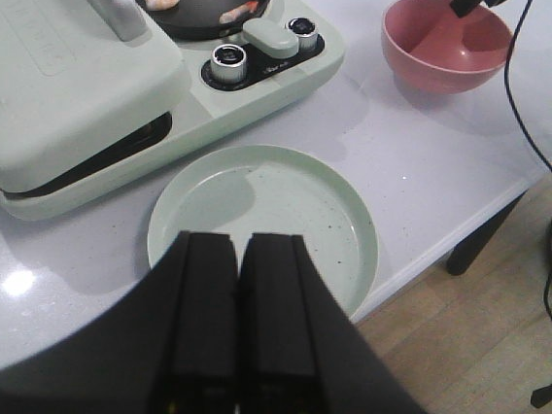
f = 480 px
If this photo were flipped vertically, which side would the lid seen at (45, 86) be on, left or right? Answer: left
Starting at the silver knob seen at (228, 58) in the picture, which direction, left or right, leads horizontally to the lid? Answer: left
If you stood where the camera is, facing the same way, which way, left or right, would you turn your head to look straight at the pink bowl seen at (442, 53)? Answer: right
Would the test x > width / 2 evaluate to true for the pink bowl seen at (442, 53)? Answer: yes
